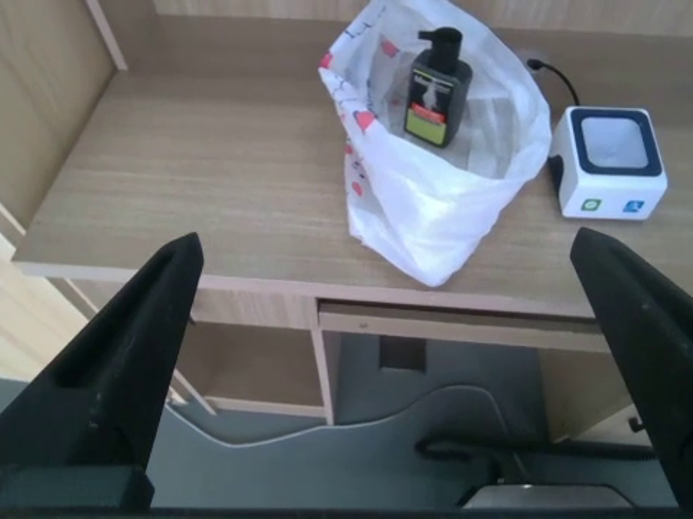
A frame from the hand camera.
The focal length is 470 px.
Input: What's the camera's distance to the point at (119, 434)? No need to be exact.
Output: ~8 cm
Input: Can you tell if the point at (198, 215) is closer to the camera than the bag at (435, 188)?
Output: no
Input: Which of the point at (223, 110) or the point at (325, 447) is the shorter distance from the camera?
Output: the point at (223, 110)
Input: For this image, determine the depth of the point at (634, 62). No need to be exact.
Output: ~68 cm
Input: Tell me how far into the scene the point at (654, 493) sits, measured from the camera. No need to be exact.
Output: ~99 cm
Input: How much is the distance from the bag at (435, 188) to the point at (654, 493)? No need to be exact.
Output: ~98 cm
Input: What distance separates the point at (334, 290) from the camera? No need to be exact.
Output: ~48 cm
